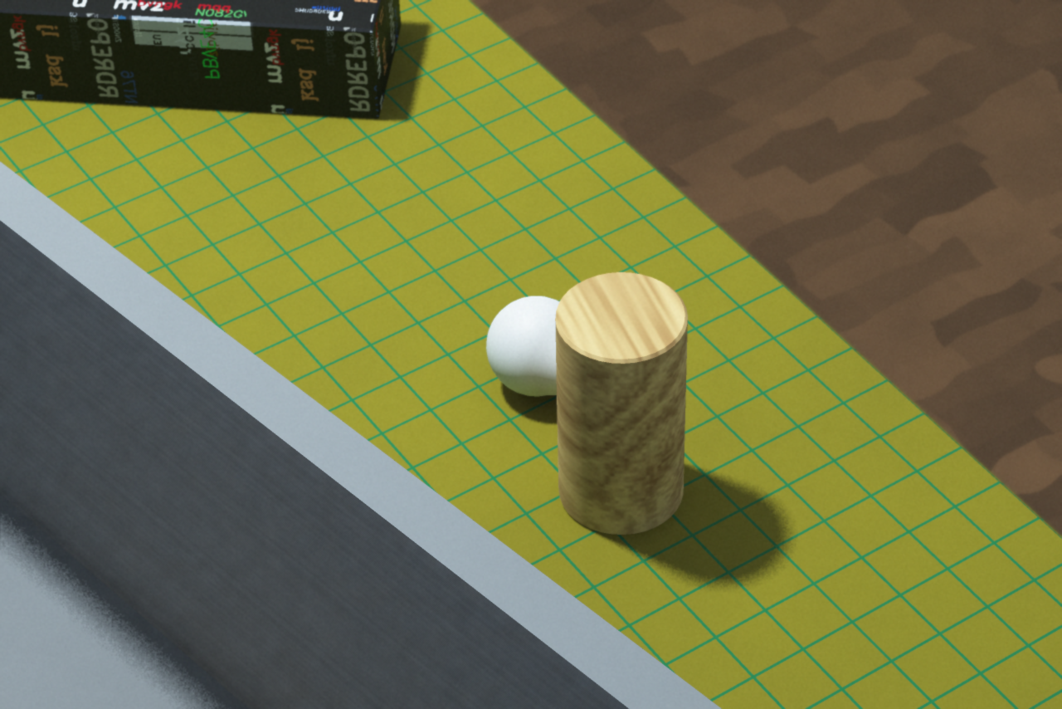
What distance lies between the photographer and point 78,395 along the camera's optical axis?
26.92 inches

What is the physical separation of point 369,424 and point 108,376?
0.130m

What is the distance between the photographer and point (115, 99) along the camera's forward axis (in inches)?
34.77

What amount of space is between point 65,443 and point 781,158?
1.481 metres

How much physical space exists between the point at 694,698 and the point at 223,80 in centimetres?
37.4

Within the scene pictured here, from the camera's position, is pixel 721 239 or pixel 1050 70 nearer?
pixel 721 239

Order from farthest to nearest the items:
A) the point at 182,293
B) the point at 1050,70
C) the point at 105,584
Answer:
the point at 1050,70 → the point at 182,293 → the point at 105,584

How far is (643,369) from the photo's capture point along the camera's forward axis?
2.321 ft

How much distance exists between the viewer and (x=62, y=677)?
71.5 cm

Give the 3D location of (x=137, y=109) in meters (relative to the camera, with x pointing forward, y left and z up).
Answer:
(0.883, 0.124, 0.077)

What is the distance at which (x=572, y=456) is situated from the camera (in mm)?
737

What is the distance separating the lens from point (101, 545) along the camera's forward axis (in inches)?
28.51

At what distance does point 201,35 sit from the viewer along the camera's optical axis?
33.91 inches

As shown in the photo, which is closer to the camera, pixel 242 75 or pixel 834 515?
pixel 834 515

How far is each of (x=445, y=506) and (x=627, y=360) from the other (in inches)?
4.78

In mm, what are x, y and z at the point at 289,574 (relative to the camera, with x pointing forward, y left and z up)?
(644, 55, -50)

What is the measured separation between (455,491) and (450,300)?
76mm

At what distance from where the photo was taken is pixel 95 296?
0.646 m

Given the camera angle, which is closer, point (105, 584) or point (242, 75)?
point (105, 584)

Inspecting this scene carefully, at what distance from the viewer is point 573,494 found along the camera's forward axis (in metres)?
0.747

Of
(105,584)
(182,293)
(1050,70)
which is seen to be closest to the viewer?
(105,584)

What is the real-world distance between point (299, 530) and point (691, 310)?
0.215m

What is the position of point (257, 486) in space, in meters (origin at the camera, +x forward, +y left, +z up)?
(0.633, 0.062, -0.030)
